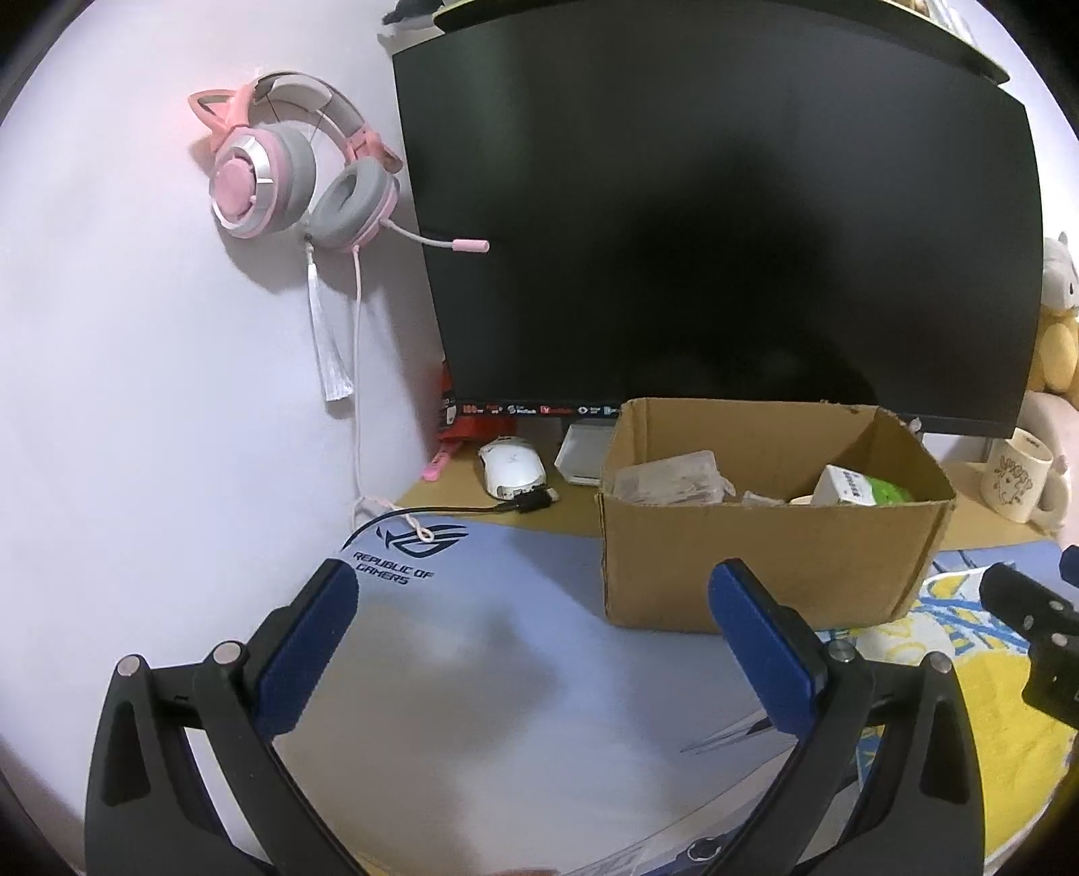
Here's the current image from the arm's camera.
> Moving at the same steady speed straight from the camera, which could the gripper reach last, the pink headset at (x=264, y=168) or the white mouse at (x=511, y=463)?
the white mouse
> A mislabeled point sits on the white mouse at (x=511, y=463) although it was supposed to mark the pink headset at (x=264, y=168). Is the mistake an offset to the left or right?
right
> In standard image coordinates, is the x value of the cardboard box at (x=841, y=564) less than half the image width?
no
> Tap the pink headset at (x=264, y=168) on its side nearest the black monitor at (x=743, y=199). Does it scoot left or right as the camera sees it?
left
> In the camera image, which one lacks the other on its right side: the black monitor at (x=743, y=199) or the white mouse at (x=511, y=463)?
the black monitor
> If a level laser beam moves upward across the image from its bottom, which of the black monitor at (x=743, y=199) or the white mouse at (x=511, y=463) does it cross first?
the white mouse
